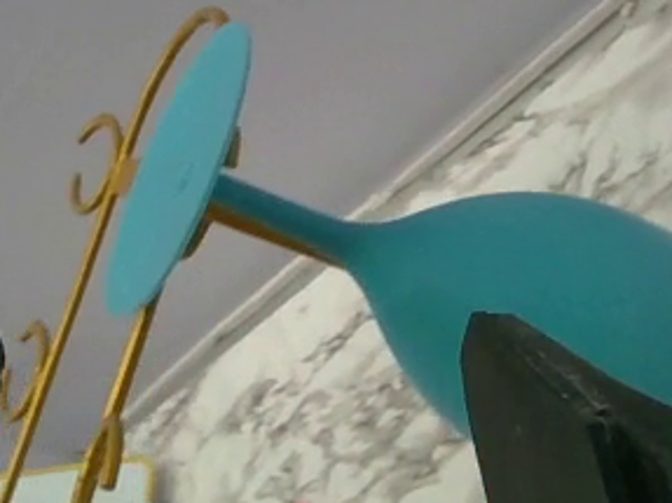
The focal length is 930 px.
**Which one is closer to the lens, the point at (151,204) or the point at (640,54), in this image? Return JSON.**
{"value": "point at (151,204)"}

**Which one is closer to the lens, the point at (279,279) or the point at (366,476), in this image? Return JSON.**
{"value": "point at (366,476)"}

**Which one is closer to the lens, the point at (90,391) or the point at (328,153), in this image? Return JSON.**
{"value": "point at (328,153)"}

